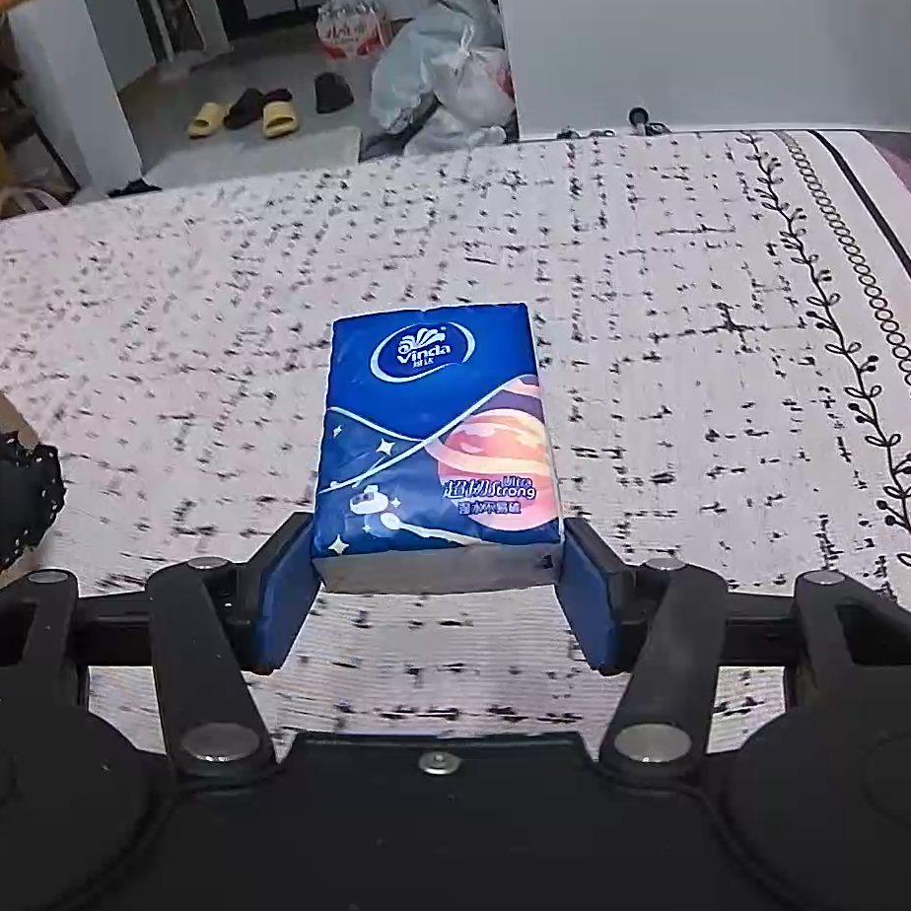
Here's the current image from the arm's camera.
**Estimate the blue tissue pack at <436, 457>'s real width, not how big it looks in the image.**
45 mm

**what depth is the patterned bedspread at <781, 377> at**
345 mm

**Work out how far the patterned bedspread at <781, 377> is from the blue tissue pack at <436, 457>.**
269 mm

